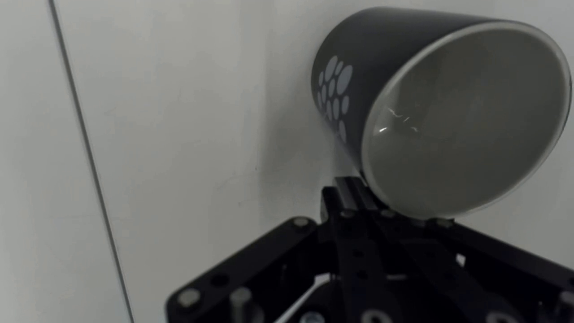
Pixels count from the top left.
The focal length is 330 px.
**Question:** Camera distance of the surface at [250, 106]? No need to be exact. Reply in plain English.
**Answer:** About 22 cm.

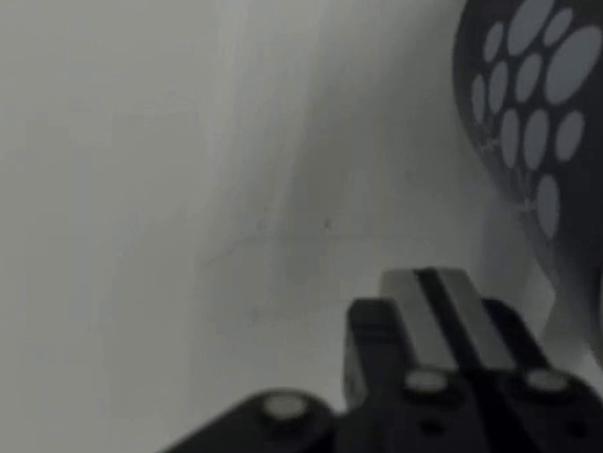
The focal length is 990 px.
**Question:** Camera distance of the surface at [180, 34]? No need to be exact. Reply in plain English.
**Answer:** About 22 cm.

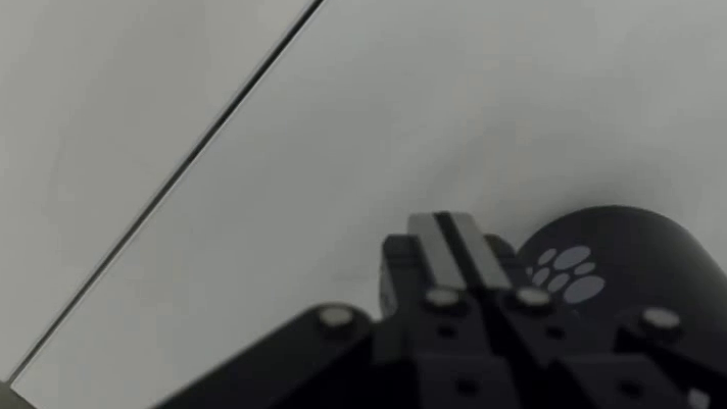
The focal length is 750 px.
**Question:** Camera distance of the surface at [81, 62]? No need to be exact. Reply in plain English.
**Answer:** About 31 cm.

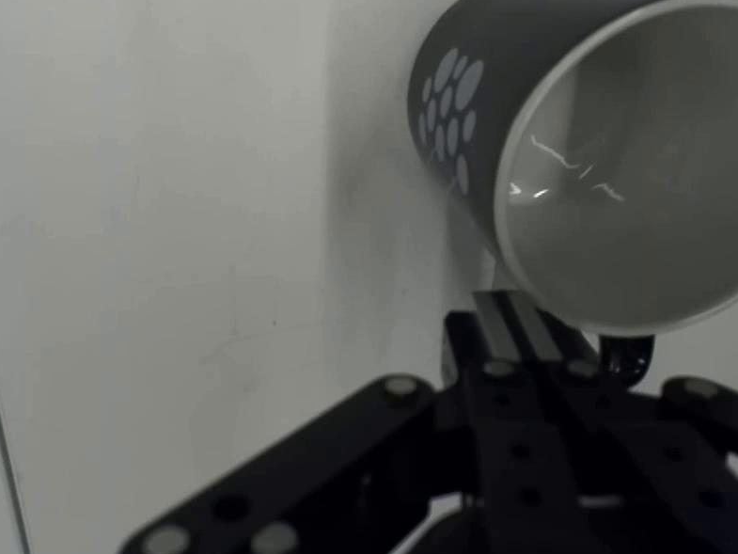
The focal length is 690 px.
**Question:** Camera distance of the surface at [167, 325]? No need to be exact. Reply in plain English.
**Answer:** About 27 cm.

